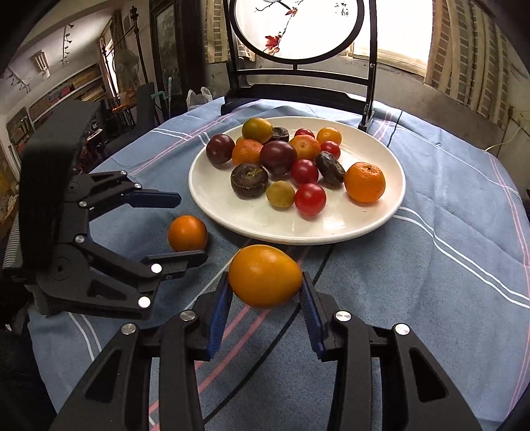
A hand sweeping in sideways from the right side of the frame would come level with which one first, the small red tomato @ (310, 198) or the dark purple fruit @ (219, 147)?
The small red tomato
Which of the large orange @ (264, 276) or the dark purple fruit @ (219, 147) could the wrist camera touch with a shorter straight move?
The large orange
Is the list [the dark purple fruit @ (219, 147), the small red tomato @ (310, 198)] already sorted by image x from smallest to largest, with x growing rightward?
Yes
